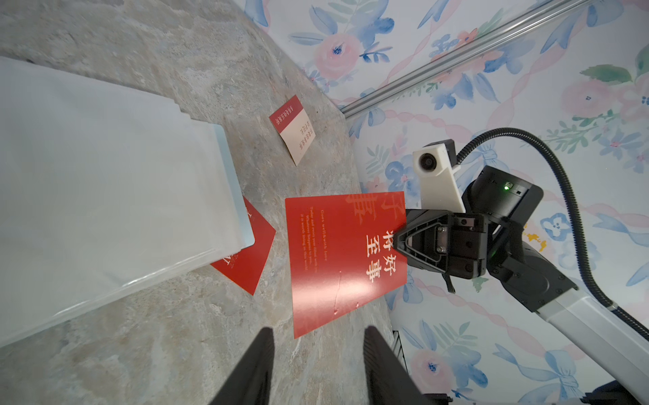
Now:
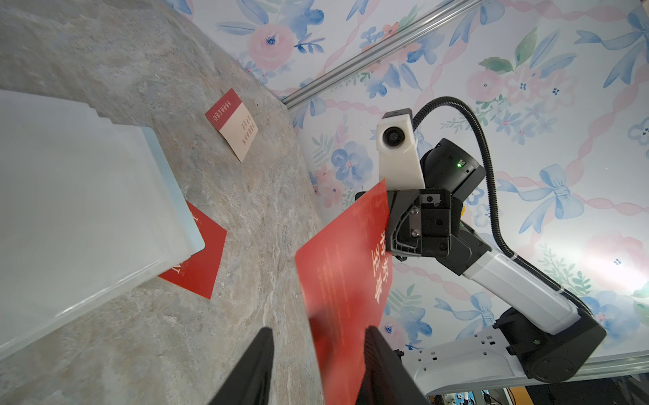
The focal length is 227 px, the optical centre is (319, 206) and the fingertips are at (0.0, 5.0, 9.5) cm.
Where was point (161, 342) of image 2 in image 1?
[204, 329]
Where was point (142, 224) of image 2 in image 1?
[203, 213]
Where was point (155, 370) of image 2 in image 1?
[196, 355]
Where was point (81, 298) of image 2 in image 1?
[145, 273]
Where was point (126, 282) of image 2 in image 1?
[183, 265]
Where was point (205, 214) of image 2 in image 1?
[258, 212]
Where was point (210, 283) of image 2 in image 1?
[254, 279]
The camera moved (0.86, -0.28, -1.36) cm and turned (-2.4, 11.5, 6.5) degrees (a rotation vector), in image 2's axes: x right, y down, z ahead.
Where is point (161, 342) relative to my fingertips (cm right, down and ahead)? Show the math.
Match in image 1: (204, 329)
Lens distortion: small
With the camera's turn undone = (204, 329) rotated by (2.4, -11.5, -6.5) degrees = (160, 348)
Parallax in y = 348 - 342 = 6 px, too small to triangulate
Depth ≈ 20.4 cm
Right of the camera ≈ -14.3 cm
Down from the camera ≈ 11.5 cm
Offset = (right, down, depth) - fingertips = (-14.3, 11.5, 20.4) - (0.0, 5.0, 9.5) = (-14.3, 6.5, 10.9) cm
Between the fingers? no
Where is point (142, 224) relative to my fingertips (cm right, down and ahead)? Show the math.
Match in image 1: (203, 213)
Lens distortion: small
With the camera's turn undone = (203, 213) rotated by (2.4, -11.5, -6.5) degrees = (140, 221)
Parallax in y = 221 - 224 = -3 px, too small to triangulate
Depth ≈ 21.3 cm
Right of the camera = (x - centre x) × depth / focal length = (142 - 319) × 21.3 / 227 = -16.6 cm
Down from the camera = (y - centre y) × depth / focal length = (224 - 206) × 21.3 / 227 = 1.7 cm
Offset = (right, down, depth) - fingertips = (-16.6, 1.7, 21.3) - (0.0, 5.0, 9.5) = (-16.6, -3.3, 11.8) cm
Between the fingers? no
